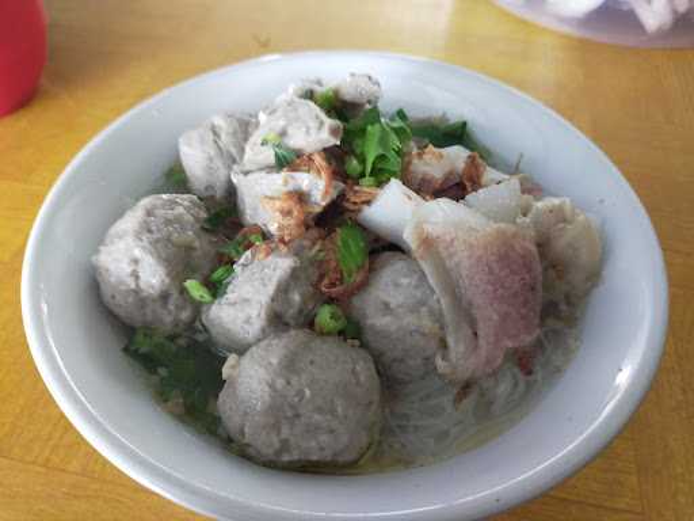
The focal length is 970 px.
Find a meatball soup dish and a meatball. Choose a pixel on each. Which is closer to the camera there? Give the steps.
Meatball soup dish: pixel (346, 281), depth ≈ 27.5 cm
Meatball: pixel (302, 400), depth ≈ 24.9 cm
Compare the depths: 24.9 < 27.5
Answer: meatball
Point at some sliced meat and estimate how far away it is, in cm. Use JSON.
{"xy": [477, 285], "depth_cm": 27.1}
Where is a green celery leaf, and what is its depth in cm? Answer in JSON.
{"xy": [351, 251], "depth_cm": 27.6}
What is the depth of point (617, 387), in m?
0.251
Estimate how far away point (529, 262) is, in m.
0.274
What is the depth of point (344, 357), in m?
0.257
